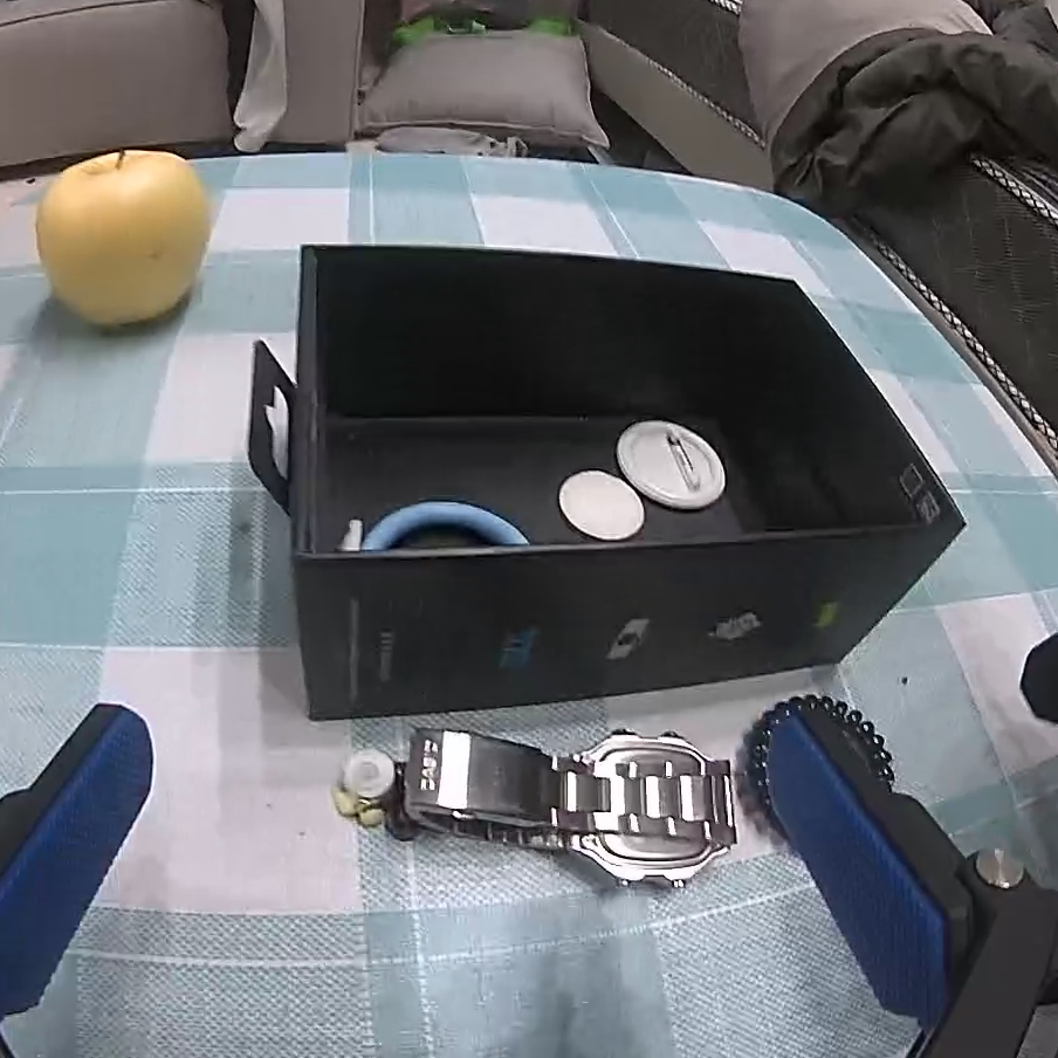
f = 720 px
How far is the black box from me, looking through this camera, in inches? Leave out the unit. 9.6
the round badge at (667, 460), width
(Unit: inches) Leave out the unit. 1.7
Of the silver metal watch and the round badge at (667, 460), which has the smaller depth? silver metal watch
Estimate the true distance between the round badge at (667, 460) and the silver metal watch at (647, 809). (Unit: inches) Leave out the unit. 5.3
